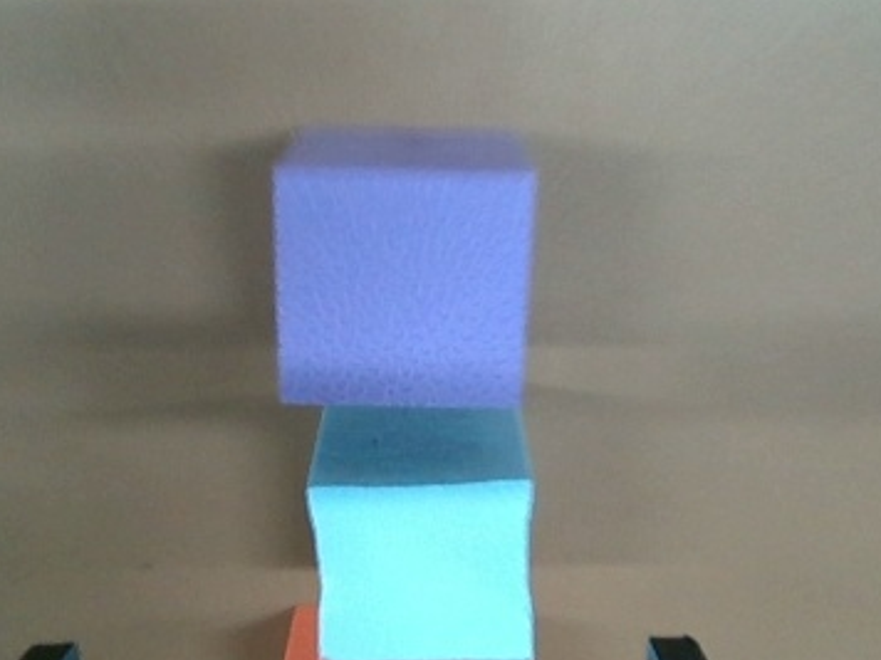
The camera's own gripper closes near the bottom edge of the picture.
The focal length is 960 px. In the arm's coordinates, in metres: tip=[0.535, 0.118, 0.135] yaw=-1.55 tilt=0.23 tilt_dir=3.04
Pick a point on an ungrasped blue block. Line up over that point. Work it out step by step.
Ungrasped blue block: at (419, 490)
Spot straight below the gripper: (382, 517)
Gap right in the image ≈ 0.008 m
Gap up in the image ≈ 0.006 m
Image right, in the arm's axes = (cos(yaw), sin(yaw)) = (cos(-1.55), sin(-1.55)) = (0.021, -1.000)
Image up, in the arm's axes = (-sin(yaw), cos(yaw)) = (1.000, 0.021)
Move = gap right × image right + gap up × image up = 0.008 × (0.021, -1.000) + 0.006 × (1.000, 0.021) = (0.006, -0.008) m
Target = tip + move = (0.535, 0.118) + (0.006, -0.008) = (0.541, 0.110) m
Distance to move = √(0.006² + (-0.008)²) = 0.010 m
Lined up before the move (within 0.02 m)? 0.010 < 0.02, so yes
